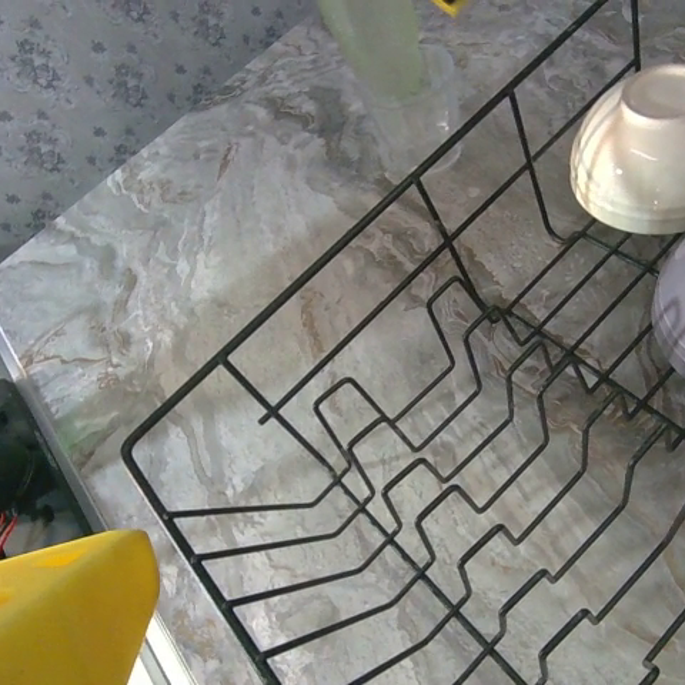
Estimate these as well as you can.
To look directly at the cream bowl at pixel column 665, row 150, should a person sharing the camera's viewpoint turn right or left?
right
If the centre marker had to be moved to sit on the cream bowl at pixel column 665, row 150, should the marker go left or right?
right
